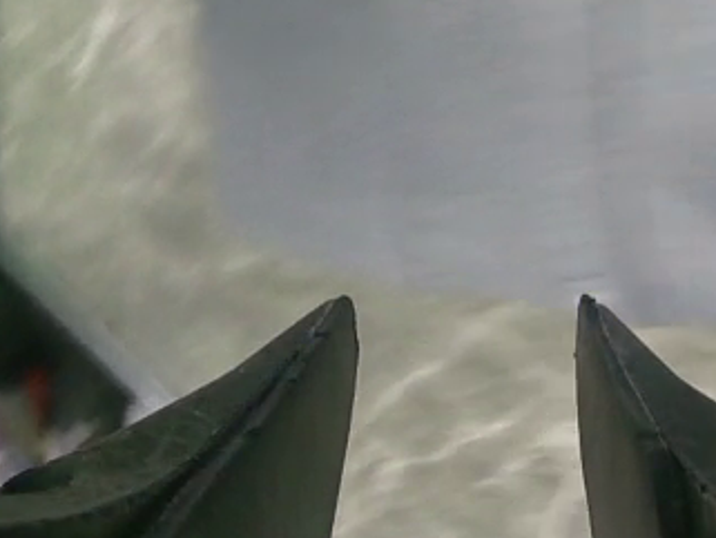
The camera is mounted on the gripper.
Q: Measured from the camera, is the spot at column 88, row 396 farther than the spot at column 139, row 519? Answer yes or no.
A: yes
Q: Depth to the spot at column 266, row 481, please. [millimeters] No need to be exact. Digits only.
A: 98
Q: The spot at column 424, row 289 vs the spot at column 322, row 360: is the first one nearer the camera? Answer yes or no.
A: no
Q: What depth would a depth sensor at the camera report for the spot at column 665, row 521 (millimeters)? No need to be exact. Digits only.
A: 67
